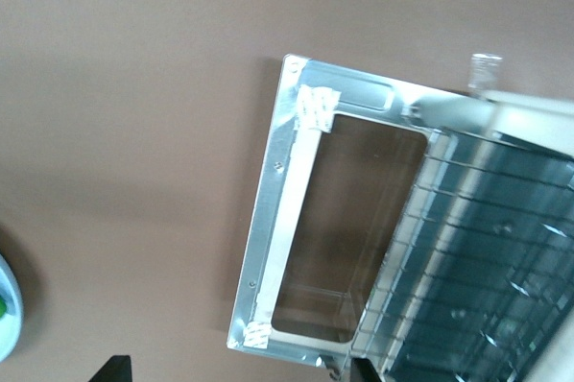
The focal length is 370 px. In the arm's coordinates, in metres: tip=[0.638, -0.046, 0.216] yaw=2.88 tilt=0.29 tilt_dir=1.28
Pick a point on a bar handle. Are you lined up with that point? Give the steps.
Bar handle: pixel (293, 205)
Spot straight below the gripper: (262, 203)
Offset right in the image ~ 0.028 m
Offset up in the image ~ -0.003 m
Image right, in the arm's axes = (cos(yaw), sin(yaw)) = (cos(2.88), sin(2.88)) = (-0.966, 0.259)
Image up, in the arm's axes = (-sin(yaw), cos(yaw)) = (-0.259, -0.966)
Move = offset right * image right + offset up * image up = 0.028 * (-0.966, 0.259) + (-0.003) * (-0.259, -0.966) = (-0.026, 0.010) m
Target = tip + move = (0.638, -0.046) + (-0.026, 0.010) = (0.612, -0.036) m
Length of the move = sqrt((-0.026)**2 + 0.010**2) = 0.028 m
Lined up (within 0.02 m)? 0.028 >= 0.02, so no
